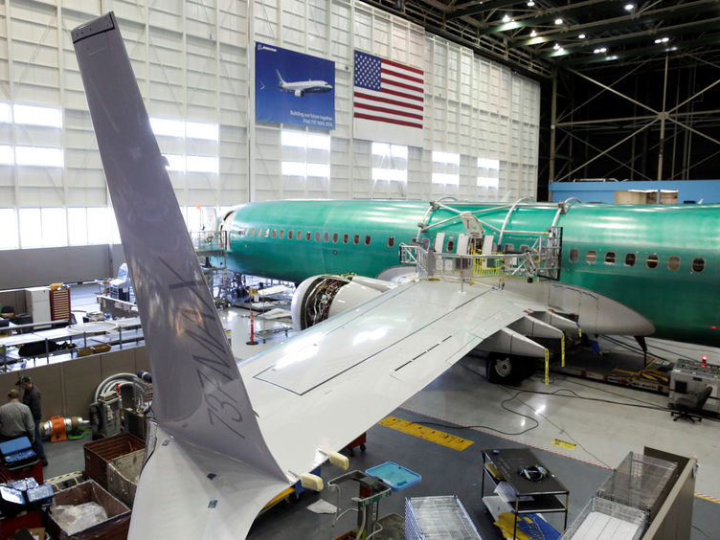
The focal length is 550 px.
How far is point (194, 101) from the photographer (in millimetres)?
27689

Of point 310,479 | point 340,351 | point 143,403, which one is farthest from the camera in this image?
point 143,403

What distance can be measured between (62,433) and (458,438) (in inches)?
302

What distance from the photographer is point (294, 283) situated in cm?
2468

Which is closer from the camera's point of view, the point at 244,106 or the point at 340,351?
the point at 340,351

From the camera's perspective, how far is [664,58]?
47456mm

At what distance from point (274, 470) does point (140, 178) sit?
2294 mm

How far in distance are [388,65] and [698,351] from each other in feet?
87.4

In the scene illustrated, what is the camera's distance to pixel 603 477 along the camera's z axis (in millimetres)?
9390

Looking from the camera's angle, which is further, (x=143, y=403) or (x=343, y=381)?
(x=143, y=403)

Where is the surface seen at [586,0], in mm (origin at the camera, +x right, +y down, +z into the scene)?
(16200, -19283, 39250)

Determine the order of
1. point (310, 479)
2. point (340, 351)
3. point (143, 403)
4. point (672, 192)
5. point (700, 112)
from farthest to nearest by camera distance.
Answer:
point (700, 112)
point (672, 192)
point (143, 403)
point (340, 351)
point (310, 479)

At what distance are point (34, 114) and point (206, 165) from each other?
7.97m

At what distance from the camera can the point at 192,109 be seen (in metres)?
27.7

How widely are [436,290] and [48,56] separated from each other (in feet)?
68.1

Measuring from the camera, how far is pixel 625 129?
2016 inches

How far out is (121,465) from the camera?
8.22m

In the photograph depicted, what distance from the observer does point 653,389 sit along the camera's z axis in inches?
537

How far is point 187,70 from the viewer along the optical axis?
27.3 m

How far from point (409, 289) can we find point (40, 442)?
7.93m

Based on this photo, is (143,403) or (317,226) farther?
(317,226)

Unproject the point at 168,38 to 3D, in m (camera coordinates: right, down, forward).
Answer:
(-9.26, -11.21, 26.56)

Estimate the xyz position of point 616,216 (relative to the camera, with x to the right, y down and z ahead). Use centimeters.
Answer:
(680, -141, 1457)
